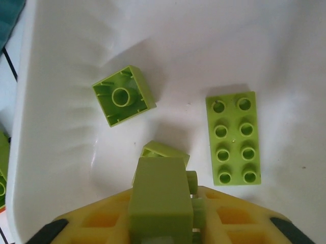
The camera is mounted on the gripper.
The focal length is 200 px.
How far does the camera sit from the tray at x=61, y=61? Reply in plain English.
11.4 cm from the camera.
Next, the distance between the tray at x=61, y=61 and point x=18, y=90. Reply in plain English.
2.8 cm or so.
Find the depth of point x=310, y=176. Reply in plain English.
Roughly 13.9 cm from the viewpoint.
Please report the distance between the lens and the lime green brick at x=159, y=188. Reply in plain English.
Looks like 6.8 cm.
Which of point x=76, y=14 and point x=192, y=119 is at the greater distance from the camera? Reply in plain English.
Farther: point x=192, y=119
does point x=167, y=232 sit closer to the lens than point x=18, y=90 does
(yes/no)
Yes.
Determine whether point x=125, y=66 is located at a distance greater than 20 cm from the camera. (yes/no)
No.
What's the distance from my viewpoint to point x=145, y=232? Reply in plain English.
It's 6.2 cm away.
